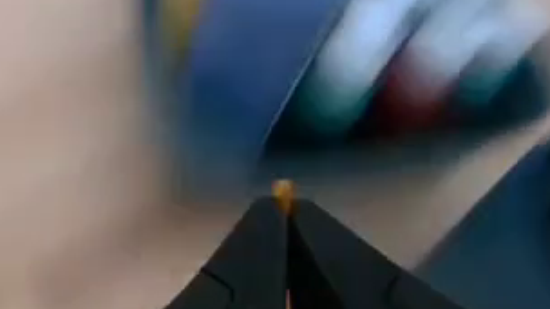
1. Guess how far the spot at (482, 172) is from the lens.
A: 191mm
B: 352mm
C: 650mm
B
2. For the spot at (62, 273) and the spot at (368, 257), how much farther from the camera is the first?
A: 96mm
B: 166mm
B
3. Looking at this photo, would you say the spot at (380, 234) is nearer to the camera than the spot at (442, 62)?
A: Yes
B: No
B
4. What's the distance to the spot at (6, 31) from the camera position?
A: 138mm
B: 294mm
B
5. What depth would a depth sensor at the camera report for the spot at (286, 170)?
A: 627mm
B: 291mm
B
